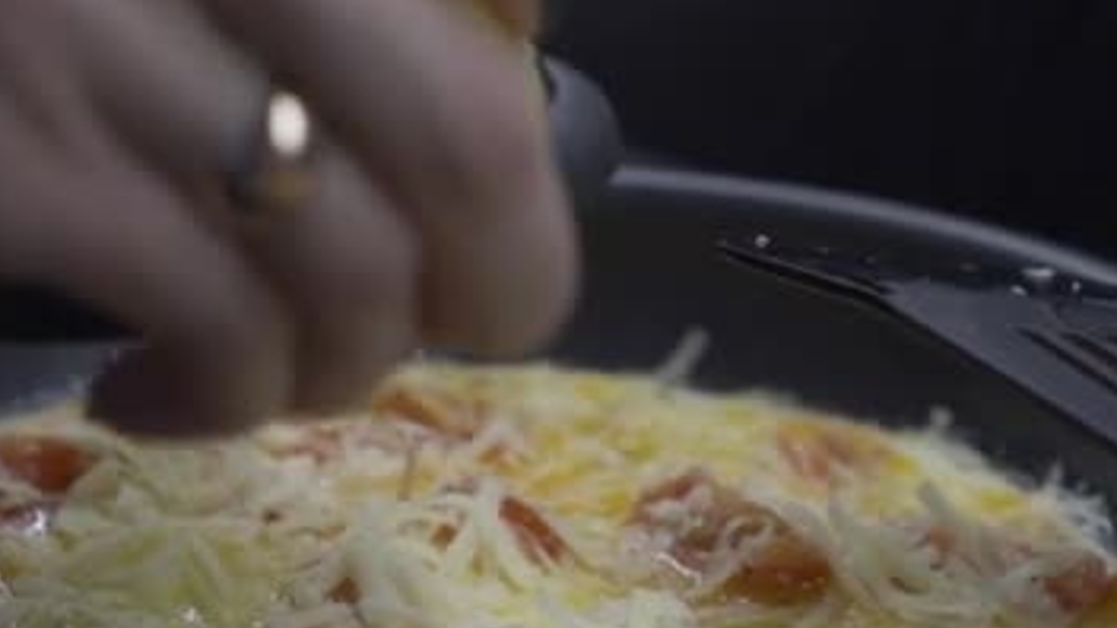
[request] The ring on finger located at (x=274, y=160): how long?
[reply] around 1.7 centimetres
